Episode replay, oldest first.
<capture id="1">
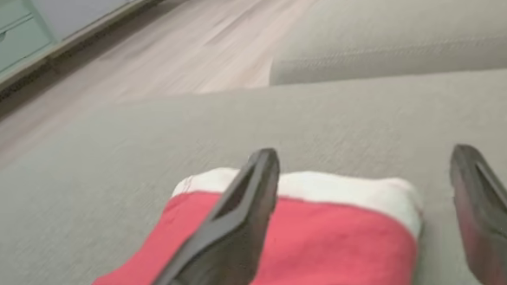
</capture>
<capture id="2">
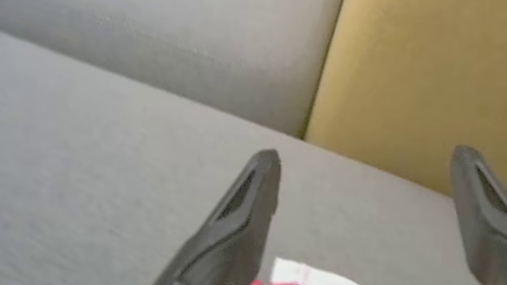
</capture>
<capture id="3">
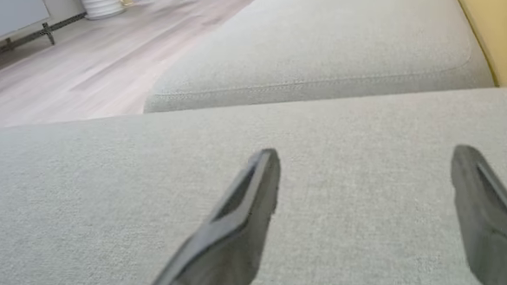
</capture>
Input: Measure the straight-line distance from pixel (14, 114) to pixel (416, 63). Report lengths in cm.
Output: 178.1 cm
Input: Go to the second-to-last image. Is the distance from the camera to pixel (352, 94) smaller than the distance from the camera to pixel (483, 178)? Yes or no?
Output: no
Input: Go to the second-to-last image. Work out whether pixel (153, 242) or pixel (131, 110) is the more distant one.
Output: pixel (131, 110)
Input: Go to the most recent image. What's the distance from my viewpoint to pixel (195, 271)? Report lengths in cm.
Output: 7.7 cm
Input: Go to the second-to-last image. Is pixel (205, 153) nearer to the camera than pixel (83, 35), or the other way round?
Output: pixel (205, 153)
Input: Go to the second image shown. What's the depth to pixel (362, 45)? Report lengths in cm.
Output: 42.7 cm
